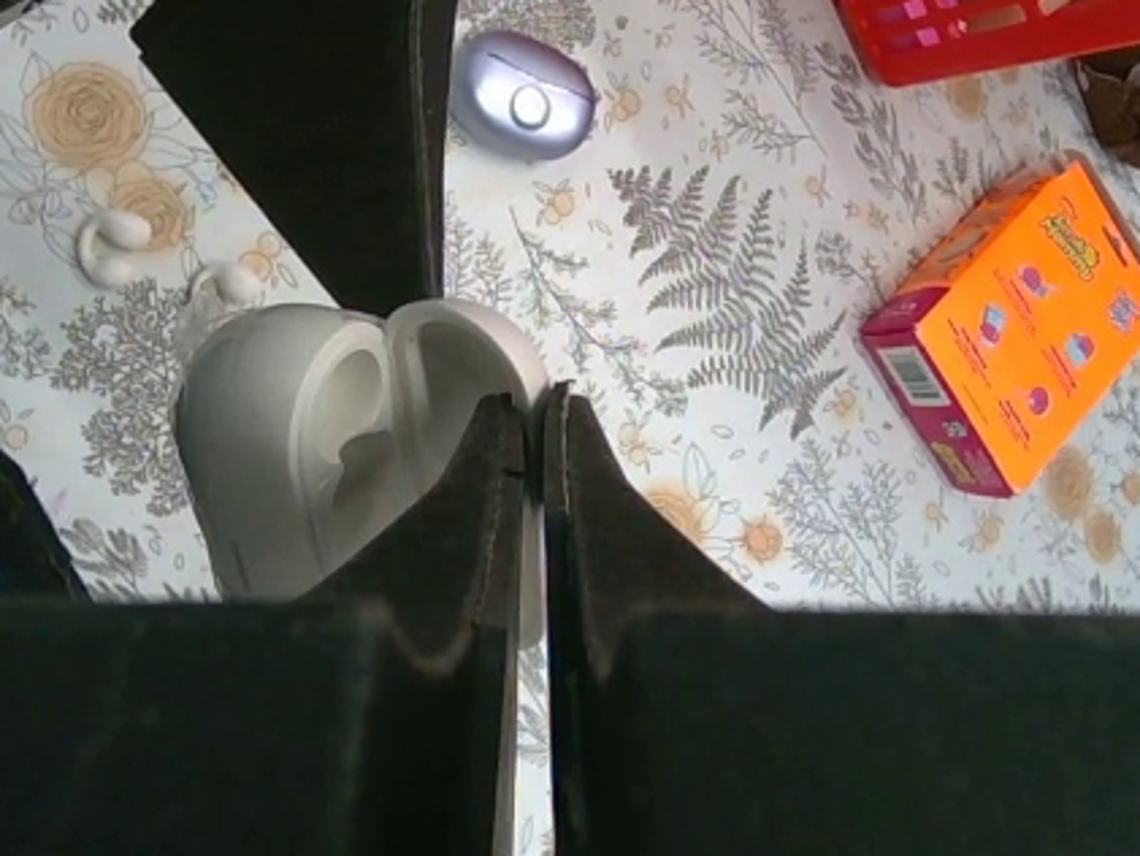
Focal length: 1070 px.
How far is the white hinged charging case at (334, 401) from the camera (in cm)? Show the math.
Real span ≈ 4.4 cm
Edge pixels: (198, 515), (456, 301)
Span in pixels = √((456 − 198)² + (515 − 301)²) = 335 px
Distance from the camera = focal length × real span ÷ span in pixels = 1070 × 4.4 ÷ 335 = 14.1 cm
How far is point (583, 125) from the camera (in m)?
0.45
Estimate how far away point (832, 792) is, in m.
0.03
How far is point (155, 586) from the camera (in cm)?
38.0
